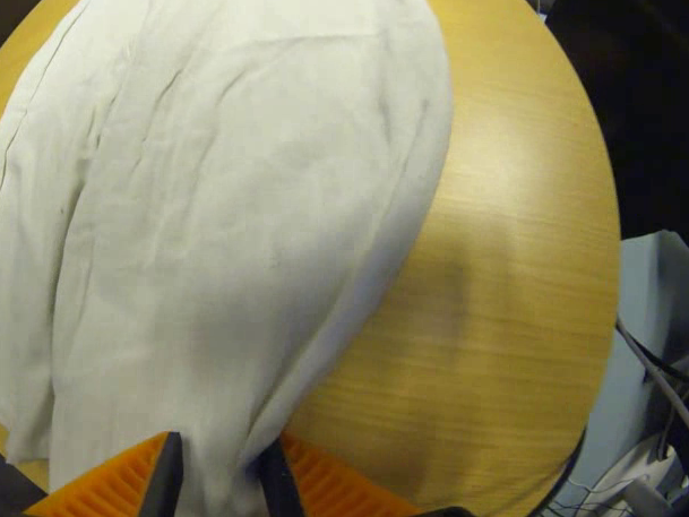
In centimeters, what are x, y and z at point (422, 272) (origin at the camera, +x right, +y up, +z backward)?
(3.2, -0.6, -14.6)

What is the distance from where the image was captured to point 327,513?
78 mm

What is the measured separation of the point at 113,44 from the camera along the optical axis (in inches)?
8.39

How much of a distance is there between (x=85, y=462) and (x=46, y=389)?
0.060m

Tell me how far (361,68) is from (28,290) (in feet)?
0.833

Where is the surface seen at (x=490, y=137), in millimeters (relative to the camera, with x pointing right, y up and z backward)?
(72, 62, -151)

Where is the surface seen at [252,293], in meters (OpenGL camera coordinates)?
(-0.037, -0.016, -0.145)

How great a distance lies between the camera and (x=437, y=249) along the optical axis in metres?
0.146

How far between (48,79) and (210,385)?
1.198ft

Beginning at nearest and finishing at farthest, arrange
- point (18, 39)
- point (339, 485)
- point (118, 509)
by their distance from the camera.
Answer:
point (118, 509), point (339, 485), point (18, 39)

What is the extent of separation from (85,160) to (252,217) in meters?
0.138

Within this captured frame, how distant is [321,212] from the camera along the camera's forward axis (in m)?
0.148

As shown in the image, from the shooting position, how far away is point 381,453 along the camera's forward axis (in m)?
0.131

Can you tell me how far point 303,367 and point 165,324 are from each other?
2.68 inches

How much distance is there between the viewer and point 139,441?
13.1 cm

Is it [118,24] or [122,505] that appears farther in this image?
[118,24]

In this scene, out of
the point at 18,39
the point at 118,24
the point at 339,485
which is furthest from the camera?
the point at 18,39

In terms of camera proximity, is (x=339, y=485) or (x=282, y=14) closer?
(x=339, y=485)

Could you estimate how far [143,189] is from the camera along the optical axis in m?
0.166

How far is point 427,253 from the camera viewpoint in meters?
0.147

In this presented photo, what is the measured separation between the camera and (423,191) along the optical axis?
0.148 metres

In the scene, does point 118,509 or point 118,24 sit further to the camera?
point 118,24

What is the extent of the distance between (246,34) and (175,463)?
25.6 centimetres
